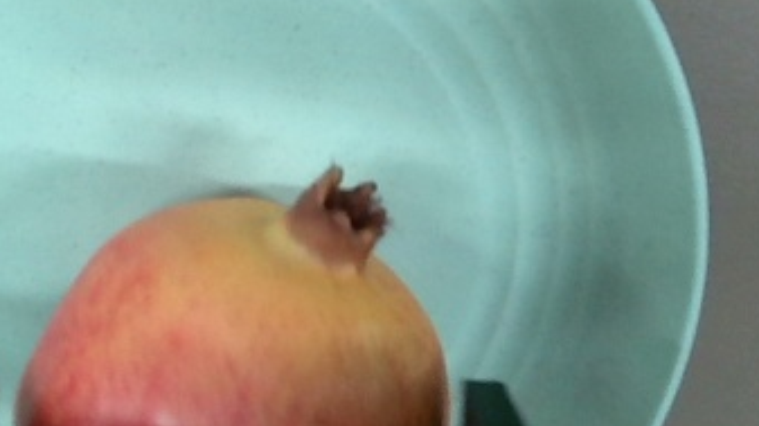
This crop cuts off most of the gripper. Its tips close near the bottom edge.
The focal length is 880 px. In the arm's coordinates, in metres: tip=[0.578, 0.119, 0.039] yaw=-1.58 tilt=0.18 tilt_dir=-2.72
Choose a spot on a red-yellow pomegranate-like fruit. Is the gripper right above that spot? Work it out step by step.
Red-yellow pomegranate-like fruit: pixel (233, 411)
Where the gripper would land: (234, 406)
Gap right in the picture ≈ 0.000 m
Gap up in the picture ≈ 0.022 m
Picture right, in the arm's axes = (cos(yaw), sin(yaw)) = (cos(-1.58), sin(-1.58)) = (-0.009, -1.000)
Picture up, in the arm's axes = (-sin(yaw), cos(yaw)) = (1.000, -0.009)
Move = gap right × picture right + gap up × picture up = 0.000 × (-0.009, -1.000) + 0.022 × (1.000, -0.009) = (0.022, 0.000) m
Goal = tip + move = (0.578, 0.119) + (0.022, 0.000) = (0.600, 0.119) m
Length of the move = √(0.022² + 0.000²) = 0.022 m
Lined up (within 0.02 m)? 0.022 ≥ 0.02, so no
